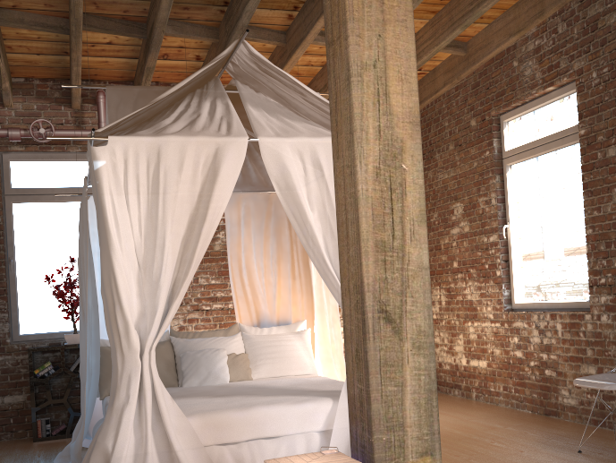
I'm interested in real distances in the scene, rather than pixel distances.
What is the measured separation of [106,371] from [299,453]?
2160 mm

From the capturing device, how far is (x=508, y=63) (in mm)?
6911

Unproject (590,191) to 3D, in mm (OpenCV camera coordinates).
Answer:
(2120, -306, 5801)

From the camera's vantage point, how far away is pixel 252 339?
6660mm

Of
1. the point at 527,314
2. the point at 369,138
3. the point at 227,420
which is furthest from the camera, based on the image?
the point at 527,314

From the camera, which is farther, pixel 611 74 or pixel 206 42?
pixel 206 42

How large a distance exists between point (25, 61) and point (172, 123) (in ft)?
10.5

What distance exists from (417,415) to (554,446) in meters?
2.63

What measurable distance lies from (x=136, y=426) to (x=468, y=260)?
4.22 m

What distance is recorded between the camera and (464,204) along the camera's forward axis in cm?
775

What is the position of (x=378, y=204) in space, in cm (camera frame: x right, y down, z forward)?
(28, -10, 307)

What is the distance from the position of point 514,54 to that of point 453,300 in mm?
2569

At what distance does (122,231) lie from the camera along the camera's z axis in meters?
4.48

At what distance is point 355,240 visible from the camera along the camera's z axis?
10.2ft

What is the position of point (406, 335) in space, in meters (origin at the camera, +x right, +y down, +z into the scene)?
(0.39, 0.41, 3.05)

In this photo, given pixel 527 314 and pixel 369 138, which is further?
pixel 527 314

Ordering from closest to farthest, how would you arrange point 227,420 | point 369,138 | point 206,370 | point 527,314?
point 369,138, point 227,420, point 206,370, point 527,314

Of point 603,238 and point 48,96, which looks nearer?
point 603,238

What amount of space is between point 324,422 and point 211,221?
1.41 m

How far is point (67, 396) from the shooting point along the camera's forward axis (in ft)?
24.1

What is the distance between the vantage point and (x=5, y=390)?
748cm

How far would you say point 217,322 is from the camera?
8.08 m

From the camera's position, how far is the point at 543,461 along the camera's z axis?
4.80 meters
